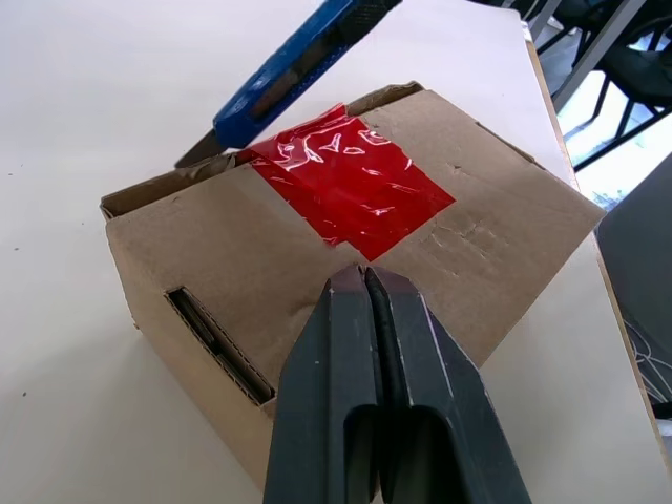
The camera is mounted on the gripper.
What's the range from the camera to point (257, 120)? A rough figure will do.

12cm

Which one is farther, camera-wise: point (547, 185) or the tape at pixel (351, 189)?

point (547, 185)

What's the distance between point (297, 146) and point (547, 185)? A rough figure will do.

9cm

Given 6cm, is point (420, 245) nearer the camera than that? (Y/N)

N

